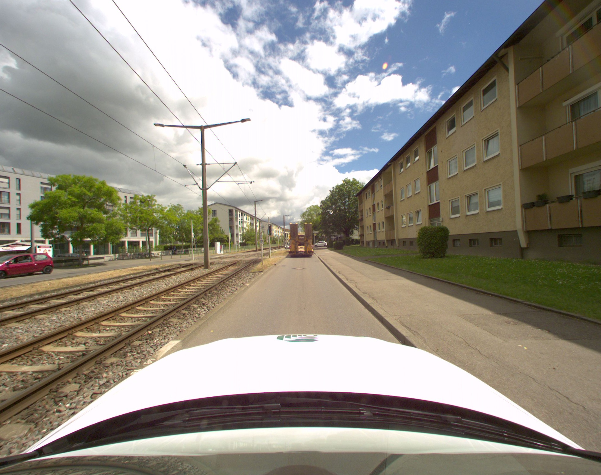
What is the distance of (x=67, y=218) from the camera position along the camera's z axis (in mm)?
18467

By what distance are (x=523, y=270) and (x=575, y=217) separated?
12.2 ft

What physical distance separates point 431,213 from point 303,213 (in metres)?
56.7

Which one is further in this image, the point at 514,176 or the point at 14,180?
the point at 14,180

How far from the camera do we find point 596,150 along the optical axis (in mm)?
9631

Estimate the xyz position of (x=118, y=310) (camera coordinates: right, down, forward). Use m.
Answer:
(-4.65, 1.82, 6.22)

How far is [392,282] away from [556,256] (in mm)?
7476

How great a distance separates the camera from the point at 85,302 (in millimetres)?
7735

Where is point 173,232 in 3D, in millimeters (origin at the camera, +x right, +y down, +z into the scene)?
(-19070, -743, 36953)

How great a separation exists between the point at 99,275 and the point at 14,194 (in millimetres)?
53295

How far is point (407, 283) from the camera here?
26.0ft

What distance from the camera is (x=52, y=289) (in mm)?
9421

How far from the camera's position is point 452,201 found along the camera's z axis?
17.5 metres

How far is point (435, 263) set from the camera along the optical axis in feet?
39.8

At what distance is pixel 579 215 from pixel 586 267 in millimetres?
2634

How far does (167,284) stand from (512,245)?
1634cm

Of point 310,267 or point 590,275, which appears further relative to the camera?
point 310,267

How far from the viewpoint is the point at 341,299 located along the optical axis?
6.68 m

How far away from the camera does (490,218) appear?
13.8 meters

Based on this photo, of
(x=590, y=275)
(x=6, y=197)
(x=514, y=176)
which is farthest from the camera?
(x=6, y=197)

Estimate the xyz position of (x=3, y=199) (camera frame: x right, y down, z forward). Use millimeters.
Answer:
(-54380, -6790, 44265)

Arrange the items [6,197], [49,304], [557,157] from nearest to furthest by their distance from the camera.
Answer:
[49,304] < [557,157] < [6,197]

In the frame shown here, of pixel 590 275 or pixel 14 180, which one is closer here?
pixel 590 275
